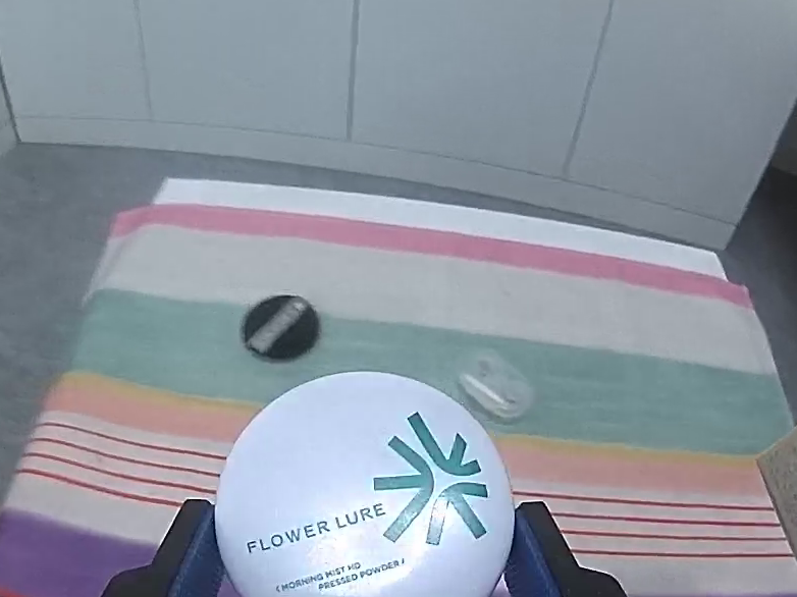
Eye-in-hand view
Check whether the width of the black lid is under 1.7in. No.
Of the two, the round white powder case and the striped blanket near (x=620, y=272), which one is farther back? The striped blanket.
Estimate how far from the lens the black lid is. 16.9in.
